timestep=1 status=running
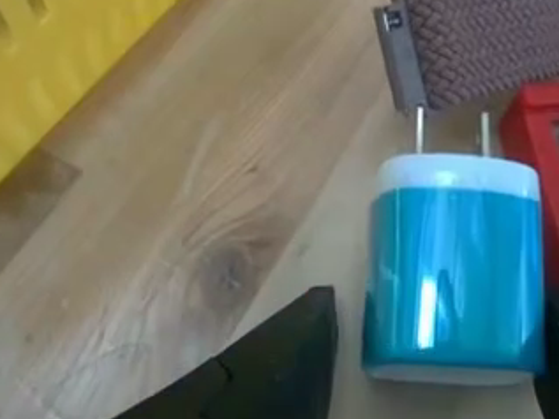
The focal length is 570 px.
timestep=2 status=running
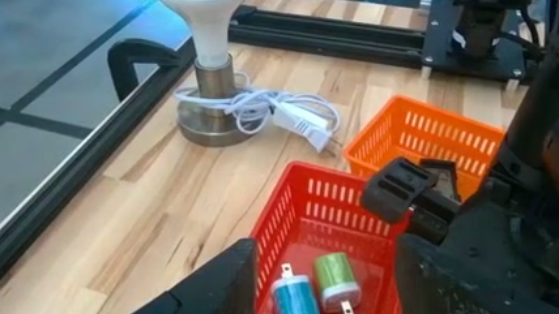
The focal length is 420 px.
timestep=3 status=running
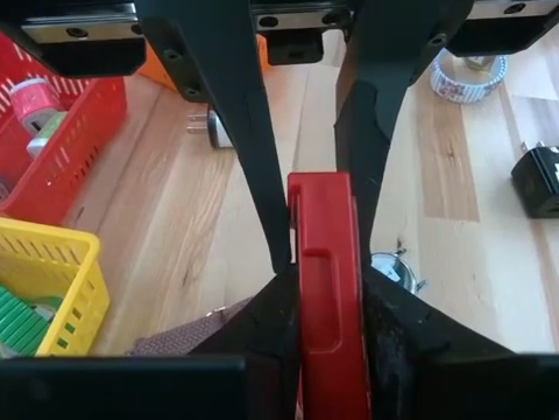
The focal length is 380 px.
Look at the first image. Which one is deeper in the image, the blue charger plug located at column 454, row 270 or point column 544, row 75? Point column 544, row 75.
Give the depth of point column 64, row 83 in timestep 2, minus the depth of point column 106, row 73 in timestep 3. 1.93 m.
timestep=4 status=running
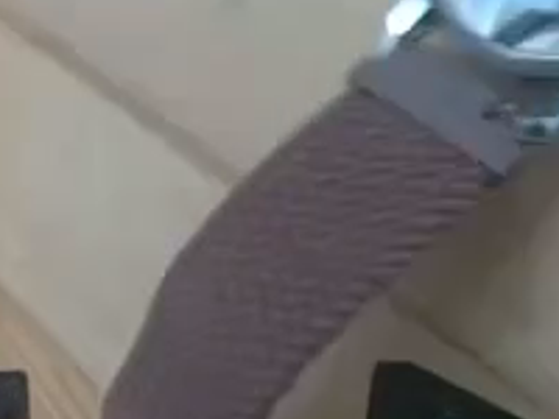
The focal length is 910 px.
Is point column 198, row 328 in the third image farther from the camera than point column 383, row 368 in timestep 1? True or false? True.
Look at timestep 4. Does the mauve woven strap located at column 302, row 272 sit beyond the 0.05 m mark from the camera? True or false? True.
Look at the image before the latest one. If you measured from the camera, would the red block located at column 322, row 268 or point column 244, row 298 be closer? The red block located at column 322, row 268.
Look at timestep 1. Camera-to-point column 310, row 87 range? Approx. 0.13 m.
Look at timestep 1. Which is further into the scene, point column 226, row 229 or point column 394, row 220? Point column 226, row 229.
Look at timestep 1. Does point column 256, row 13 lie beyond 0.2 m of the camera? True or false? False.
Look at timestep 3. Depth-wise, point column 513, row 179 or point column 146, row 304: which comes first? Point column 146, row 304.
